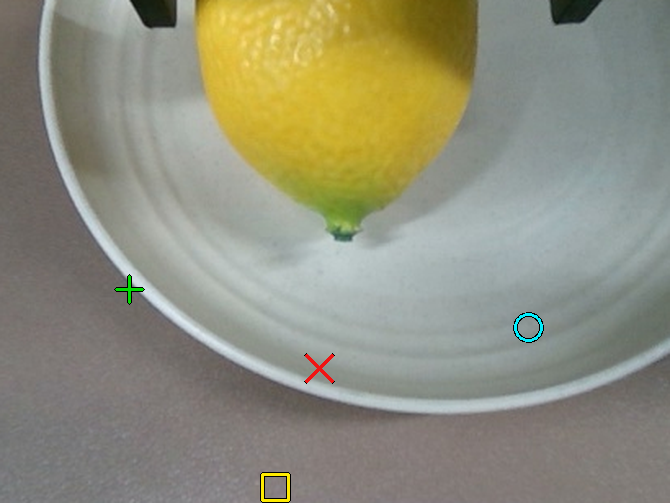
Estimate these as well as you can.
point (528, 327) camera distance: 6.1 in
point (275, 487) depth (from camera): 6.1 in
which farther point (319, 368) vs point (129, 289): point (129, 289)
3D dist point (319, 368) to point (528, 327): 2.1 in
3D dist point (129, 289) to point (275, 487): 2.5 in
